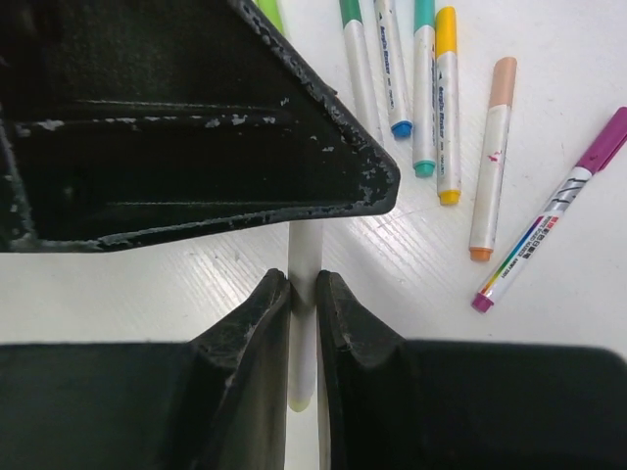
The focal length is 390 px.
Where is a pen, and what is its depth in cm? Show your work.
Position in the image: (504, 77)
Edge pixels: (479, 261), (505, 58)
Span in the image = √((505 - 479)² + (261 - 58)²) = 205 px
Real span ≈ 12.3 cm
Depth = focal length · real span / span in the image = 390 · 12.3 / 205 = 23.4 cm
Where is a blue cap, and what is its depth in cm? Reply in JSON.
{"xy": [402, 129], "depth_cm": 23.3}
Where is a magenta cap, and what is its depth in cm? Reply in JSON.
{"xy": [482, 303], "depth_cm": 21.7}
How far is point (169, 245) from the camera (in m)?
0.257
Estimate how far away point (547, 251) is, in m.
0.221
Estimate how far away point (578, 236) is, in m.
0.220
